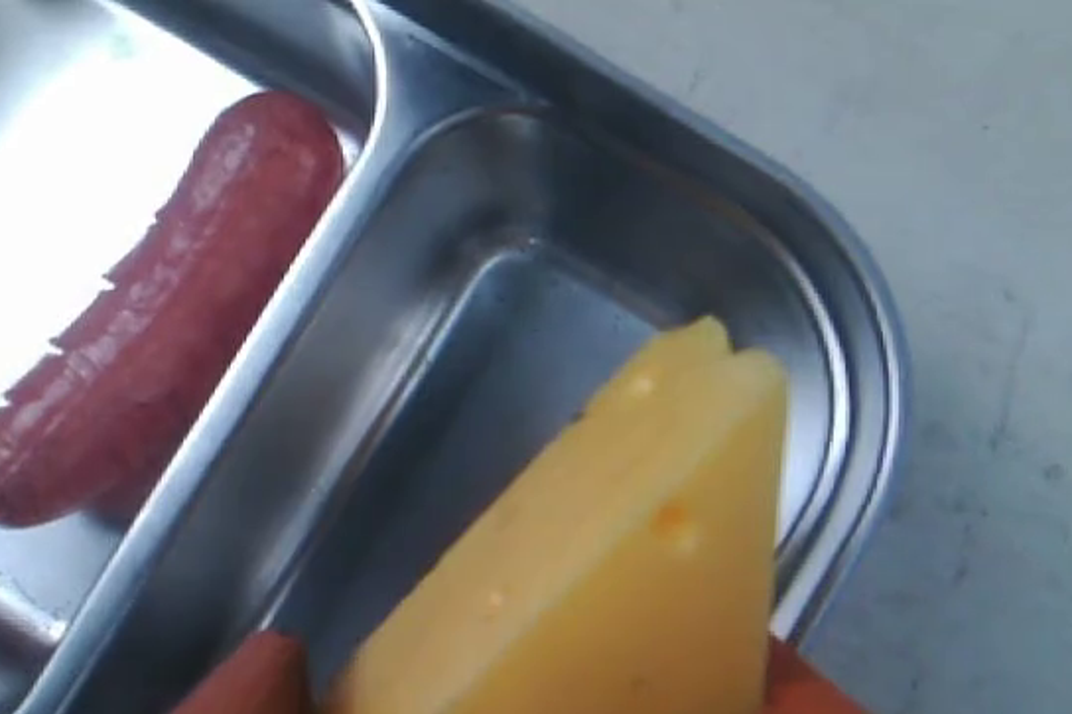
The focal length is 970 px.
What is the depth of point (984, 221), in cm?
19.6
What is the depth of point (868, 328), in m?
0.135
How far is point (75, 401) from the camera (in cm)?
17.4
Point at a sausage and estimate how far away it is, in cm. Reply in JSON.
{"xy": [89, 428], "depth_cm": 17.3}
